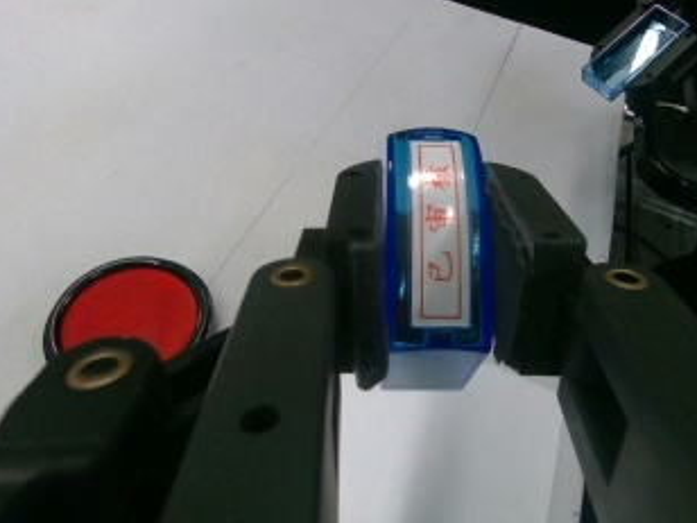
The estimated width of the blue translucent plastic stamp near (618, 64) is 21mm.
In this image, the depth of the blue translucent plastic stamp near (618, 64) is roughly 252mm.
